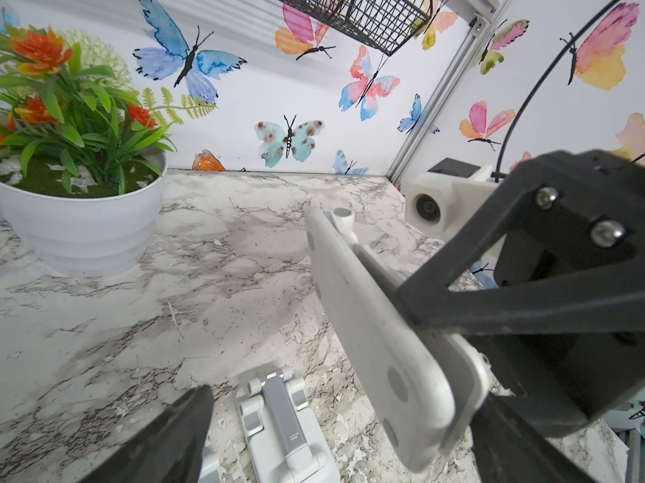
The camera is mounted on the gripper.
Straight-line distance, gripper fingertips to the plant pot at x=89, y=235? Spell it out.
Twenty-six centimetres.
